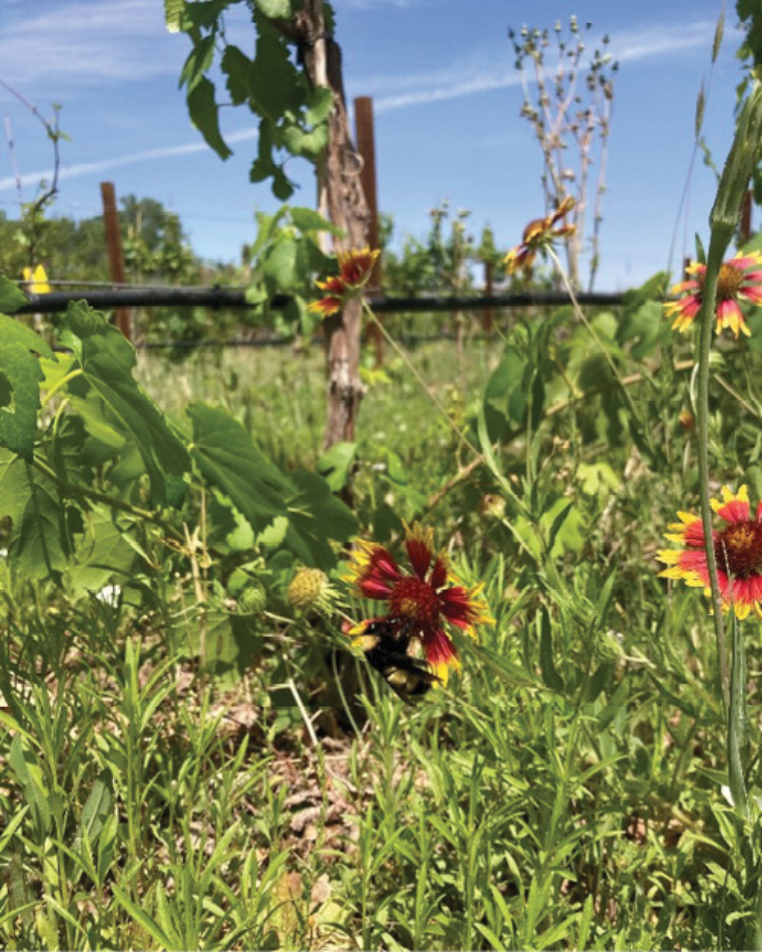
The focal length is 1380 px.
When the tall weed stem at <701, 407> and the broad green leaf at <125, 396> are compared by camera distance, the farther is the broad green leaf.
